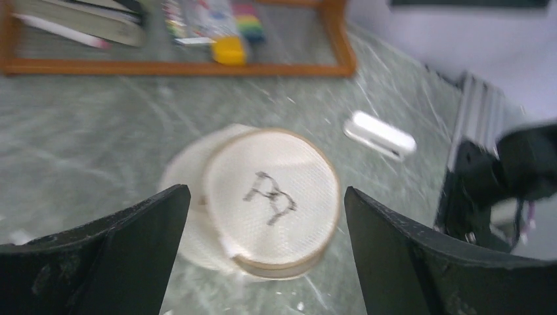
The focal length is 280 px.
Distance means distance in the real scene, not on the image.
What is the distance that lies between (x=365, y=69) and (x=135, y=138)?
40.7cm

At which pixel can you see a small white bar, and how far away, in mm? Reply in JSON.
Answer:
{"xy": [381, 136], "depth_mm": 417}

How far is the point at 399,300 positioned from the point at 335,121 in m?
0.387

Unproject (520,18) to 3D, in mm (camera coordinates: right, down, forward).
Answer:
(433, -251, 500)

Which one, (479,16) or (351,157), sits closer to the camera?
(351,157)

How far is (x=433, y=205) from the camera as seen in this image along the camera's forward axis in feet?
1.407

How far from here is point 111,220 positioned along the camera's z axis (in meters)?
0.094

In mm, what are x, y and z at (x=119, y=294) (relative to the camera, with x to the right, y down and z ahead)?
(-49, 42, 87)

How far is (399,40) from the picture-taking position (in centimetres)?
62.0

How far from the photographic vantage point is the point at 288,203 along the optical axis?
31.6 centimetres

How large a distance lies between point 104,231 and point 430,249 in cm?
9.2

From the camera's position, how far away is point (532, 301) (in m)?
0.045

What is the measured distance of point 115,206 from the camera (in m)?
0.316

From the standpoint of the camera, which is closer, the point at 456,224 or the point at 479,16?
the point at 456,224

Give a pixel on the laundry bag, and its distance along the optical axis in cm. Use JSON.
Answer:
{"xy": [272, 204], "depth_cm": 30.9}

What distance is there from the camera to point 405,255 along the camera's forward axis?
0.263 feet

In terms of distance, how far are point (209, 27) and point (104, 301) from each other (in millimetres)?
430

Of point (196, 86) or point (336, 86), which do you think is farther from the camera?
point (336, 86)

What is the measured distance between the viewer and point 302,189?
326mm
